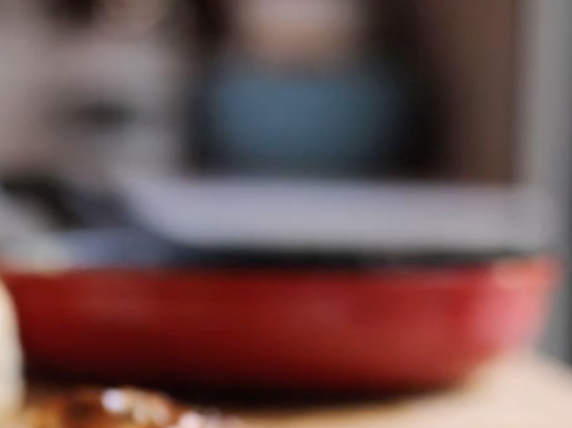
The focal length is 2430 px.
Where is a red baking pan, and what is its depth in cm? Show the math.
Pixel: (285, 289)
Edge pixels: (15, 301), (555, 278)
Apparent size = sqrt((555 - 15)**2 + (301 - 278)**2) = 540 px
True size ~ 22.9 cm
Depth = focal length * true size / apparent size = 2430 * 22.9 / 540 = 103.0 cm
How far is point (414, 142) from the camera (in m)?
1.898
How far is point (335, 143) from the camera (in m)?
1.881
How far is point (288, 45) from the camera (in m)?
1.844
